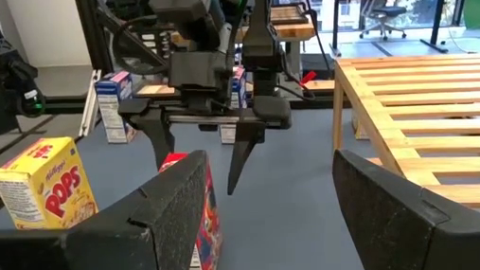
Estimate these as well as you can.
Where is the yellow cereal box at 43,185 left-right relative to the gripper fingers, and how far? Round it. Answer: 21 cm left
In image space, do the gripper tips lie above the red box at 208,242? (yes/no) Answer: Yes
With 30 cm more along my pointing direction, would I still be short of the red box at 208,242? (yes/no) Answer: No
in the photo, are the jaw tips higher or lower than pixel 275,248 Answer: Higher
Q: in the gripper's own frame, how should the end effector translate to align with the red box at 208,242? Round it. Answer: 5 cm left, then 17 cm down
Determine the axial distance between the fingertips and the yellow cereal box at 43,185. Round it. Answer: 16 cm
